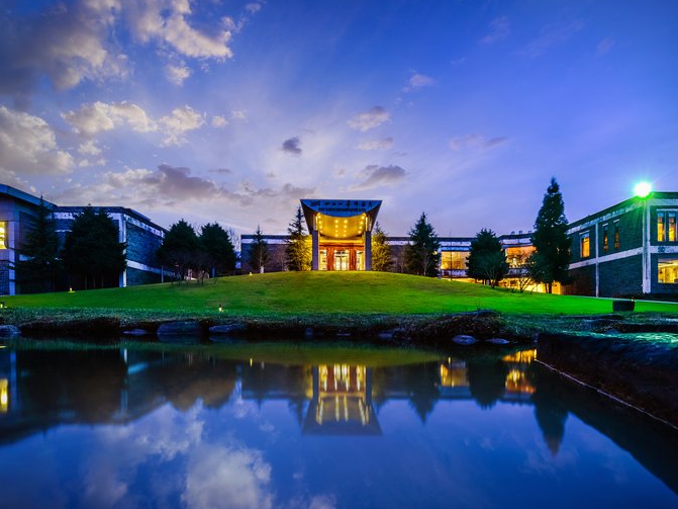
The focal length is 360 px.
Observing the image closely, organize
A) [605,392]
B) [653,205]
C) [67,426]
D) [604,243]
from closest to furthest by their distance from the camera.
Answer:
[67,426] → [605,392] → [653,205] → [604,243]

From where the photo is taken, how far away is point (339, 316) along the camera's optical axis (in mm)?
13070

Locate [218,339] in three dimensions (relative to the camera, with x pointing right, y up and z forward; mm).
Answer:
(-3718, -2635, 10984)

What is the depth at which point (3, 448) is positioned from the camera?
2960mm

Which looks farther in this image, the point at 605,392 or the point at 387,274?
the point at 387,274

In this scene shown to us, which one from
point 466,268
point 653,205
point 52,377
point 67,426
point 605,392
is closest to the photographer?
point 67,426

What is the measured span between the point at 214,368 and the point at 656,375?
245 inches

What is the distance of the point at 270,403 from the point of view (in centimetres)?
434

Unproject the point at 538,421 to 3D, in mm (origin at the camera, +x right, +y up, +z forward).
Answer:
(2122, -1779, 3775)

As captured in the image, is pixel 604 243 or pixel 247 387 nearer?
pixel 247 387

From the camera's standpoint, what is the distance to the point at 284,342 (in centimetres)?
1021

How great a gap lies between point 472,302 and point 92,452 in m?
22.5

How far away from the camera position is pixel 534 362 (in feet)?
23.6

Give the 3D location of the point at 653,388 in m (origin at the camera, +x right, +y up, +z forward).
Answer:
(3.23, -1.37, 3.65)

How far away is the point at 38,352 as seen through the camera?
27.0 ft

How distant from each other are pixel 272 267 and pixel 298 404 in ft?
182

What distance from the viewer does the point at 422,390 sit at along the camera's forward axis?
502 centimetres

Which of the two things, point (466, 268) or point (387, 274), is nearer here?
point (387, 274)

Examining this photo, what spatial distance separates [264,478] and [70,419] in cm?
250

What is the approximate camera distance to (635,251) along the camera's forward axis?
104ft

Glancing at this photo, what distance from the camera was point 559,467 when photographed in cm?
275

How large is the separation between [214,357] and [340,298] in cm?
1603

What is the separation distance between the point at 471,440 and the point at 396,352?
5.36 m
